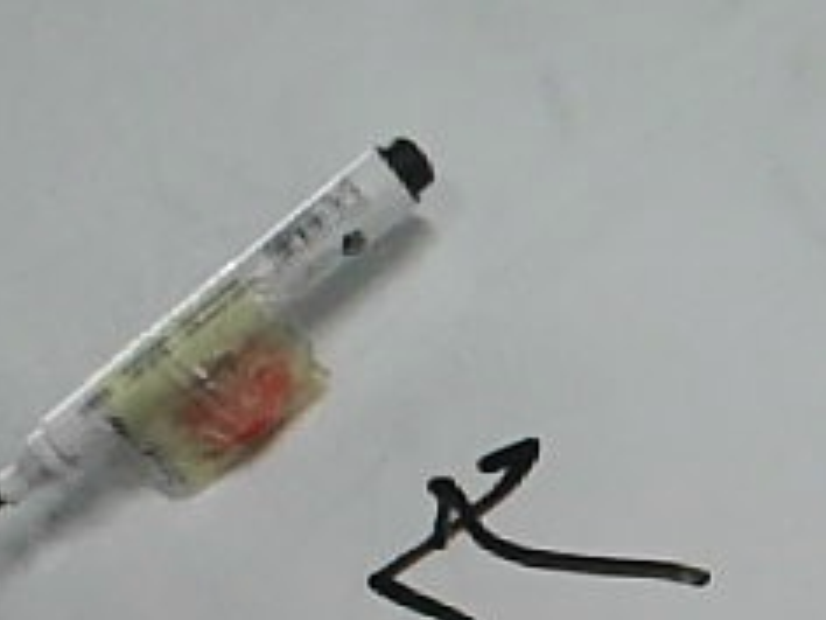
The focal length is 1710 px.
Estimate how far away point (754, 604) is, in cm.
33.2
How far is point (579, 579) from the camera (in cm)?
35.0
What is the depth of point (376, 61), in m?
0.438
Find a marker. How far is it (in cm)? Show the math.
Location: (201, 390)
Edges: (178, 307), (277, 429)
Span in pixels = √((277 − 178)² + (429 − 307)²) = 157 px
Real span ≈ 3.6 cm
Distance from the camera = focal length × real span ÷ span in pixels = 1710 × 3.6 ÷ 157 = 39.2 cm
